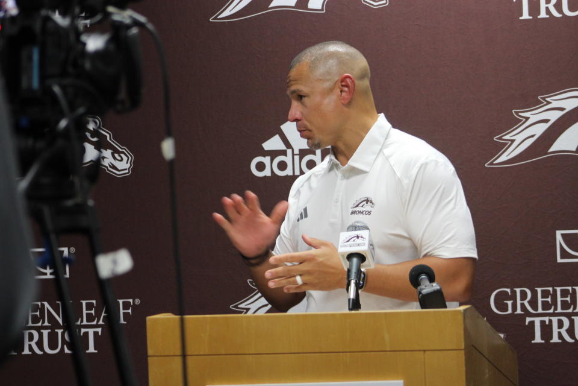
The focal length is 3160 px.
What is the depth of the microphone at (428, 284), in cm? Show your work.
Opposite edges: (417, 264), (436, 309)
Real size across the view ≈ 9.1 cm
Apparent size = √((436 − 417)² + (309 − 264)²) = 49 px
Depth = focal length × real size / apparent size = 3160 × 9.1 / 49 = 586.9 cm
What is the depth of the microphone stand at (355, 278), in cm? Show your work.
Opposite edges: (356, 252), (356, 311)
Real size across the view ≈ 11.1 cm
Apparent size = 311 − 252 = 59 px
Depth = focal length × real size / apparent size = 3160 × 11.1 / 59 = 594.5 cm
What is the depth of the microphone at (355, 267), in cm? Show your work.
Opposite edges: (347, 227), (360, 309)
Real size across the view ≈ 15.8 cm
Apparent size = √((360 − 347)² + (309 − 227)²) = 83 px
Depth = focal length × real size / apparent size = 3160 × 15.8 / 83 = 601.5 cm
